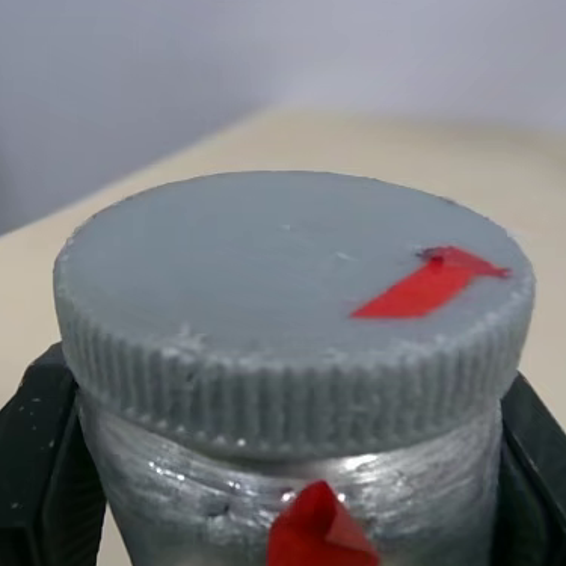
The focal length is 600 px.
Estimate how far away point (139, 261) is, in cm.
6.3
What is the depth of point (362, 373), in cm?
5.1
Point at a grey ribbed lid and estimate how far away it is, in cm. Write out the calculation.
Position in the image: (209, 293)
Edge pixels: (58, 315), (529, 315)
Size in the image = 529 - 58 = 471 px
Physical size ≈ 4.7 cm
Distance = focal length × physical size / size in the image = 600 × 4.7 / 471 = 6.0 cm
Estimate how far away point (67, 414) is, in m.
0.070
